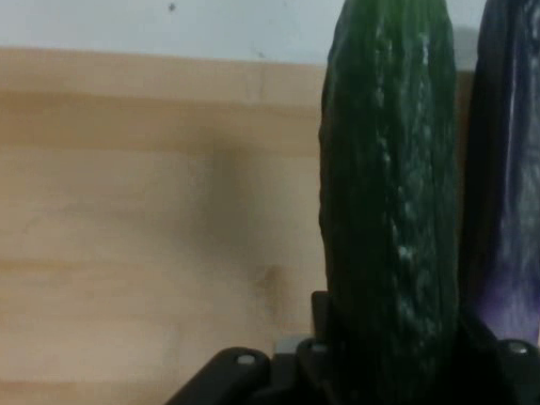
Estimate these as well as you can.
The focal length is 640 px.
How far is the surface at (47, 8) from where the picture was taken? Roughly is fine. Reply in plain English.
306 millimeters.
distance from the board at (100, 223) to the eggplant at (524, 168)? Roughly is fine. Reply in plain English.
Best guess: 173 millimeters.
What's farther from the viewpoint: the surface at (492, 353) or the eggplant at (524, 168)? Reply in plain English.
I think the eggplant at (524, 168).
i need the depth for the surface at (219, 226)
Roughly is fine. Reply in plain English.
Depth: 275 millimeters.
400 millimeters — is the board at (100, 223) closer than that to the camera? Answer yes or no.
Yes.
